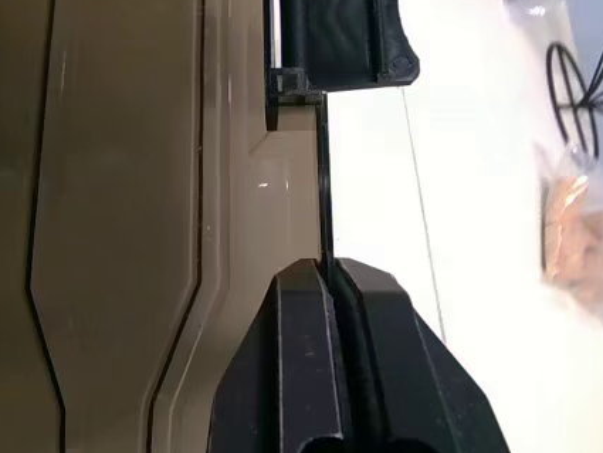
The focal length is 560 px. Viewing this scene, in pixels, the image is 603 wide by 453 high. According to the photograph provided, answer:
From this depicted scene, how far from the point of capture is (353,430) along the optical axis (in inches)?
2.48

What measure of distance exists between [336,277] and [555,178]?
0.416 meters

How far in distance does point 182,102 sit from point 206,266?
38 mm

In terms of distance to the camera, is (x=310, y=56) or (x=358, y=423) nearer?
(x=358, y=423)

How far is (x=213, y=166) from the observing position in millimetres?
124

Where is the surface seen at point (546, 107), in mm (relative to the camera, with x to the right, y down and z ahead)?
(207, -101, 500)

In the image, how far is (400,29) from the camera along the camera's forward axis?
117 mm

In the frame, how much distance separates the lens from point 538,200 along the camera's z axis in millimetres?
418

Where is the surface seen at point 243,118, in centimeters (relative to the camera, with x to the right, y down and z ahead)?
(-1.3, -2.4, 12.6)

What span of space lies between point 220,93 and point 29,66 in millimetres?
45

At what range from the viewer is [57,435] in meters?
0.107

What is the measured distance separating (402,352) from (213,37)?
9.3 centimetres

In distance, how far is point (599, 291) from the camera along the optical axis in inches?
17.45

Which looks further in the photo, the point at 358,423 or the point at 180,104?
the point at 180,104

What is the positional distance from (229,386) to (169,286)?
5.7 cm

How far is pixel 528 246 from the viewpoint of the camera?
38.6cm

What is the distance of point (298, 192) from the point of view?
11.9 cm

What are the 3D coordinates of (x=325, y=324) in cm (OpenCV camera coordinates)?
(0.3, 1.3, 7.2)

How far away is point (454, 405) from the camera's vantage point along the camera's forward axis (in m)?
0.063

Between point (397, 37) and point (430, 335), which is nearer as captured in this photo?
point (430, 335)
